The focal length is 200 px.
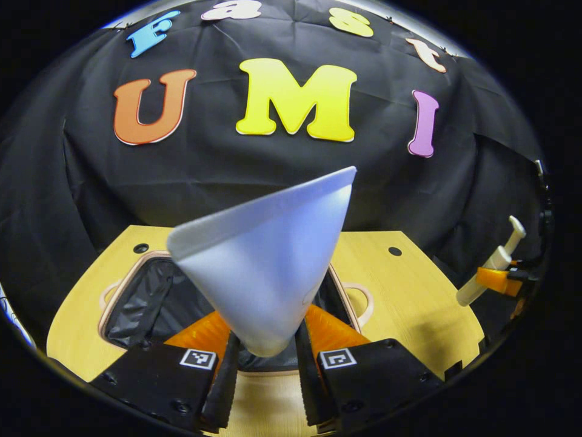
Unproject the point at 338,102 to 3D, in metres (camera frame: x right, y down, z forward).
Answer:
(0.146, -0.375, 0.448)

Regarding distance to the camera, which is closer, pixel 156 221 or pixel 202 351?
pixel 202 351

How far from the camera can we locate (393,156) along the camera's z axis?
0.545 meters

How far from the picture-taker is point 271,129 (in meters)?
0.468

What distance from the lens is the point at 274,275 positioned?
0.204 feet

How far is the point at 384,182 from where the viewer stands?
0.588 metres

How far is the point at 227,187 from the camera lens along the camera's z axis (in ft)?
1.733

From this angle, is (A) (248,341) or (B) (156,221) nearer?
(A) (248,341)

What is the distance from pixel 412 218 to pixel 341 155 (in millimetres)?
436

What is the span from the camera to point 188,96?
1.231ft

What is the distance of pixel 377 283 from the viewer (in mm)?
443

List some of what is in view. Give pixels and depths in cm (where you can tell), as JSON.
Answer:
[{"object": "white bottle", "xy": [500, 257]}, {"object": "pale tube", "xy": [267, 267], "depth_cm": 5.9}, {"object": "tabletop", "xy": [413, 291], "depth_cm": 41.3}]

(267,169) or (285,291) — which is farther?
(267,169)

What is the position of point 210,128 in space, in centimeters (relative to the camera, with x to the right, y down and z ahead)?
(-21.4, -28.0, 43.8)

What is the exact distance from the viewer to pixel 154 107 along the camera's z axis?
0.363 m

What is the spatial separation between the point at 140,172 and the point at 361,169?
0.690 m

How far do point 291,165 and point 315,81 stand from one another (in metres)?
0.306

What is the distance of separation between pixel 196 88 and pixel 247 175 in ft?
1.126
